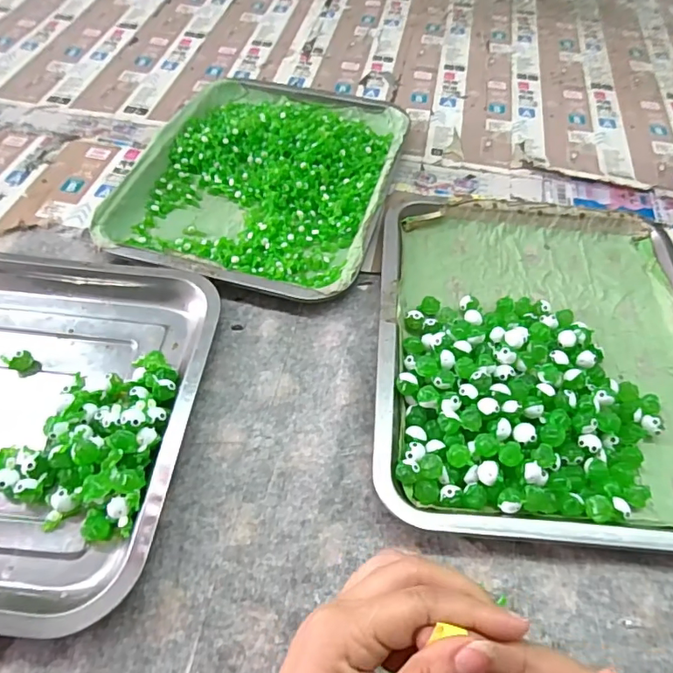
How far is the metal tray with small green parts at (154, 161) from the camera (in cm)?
51.6
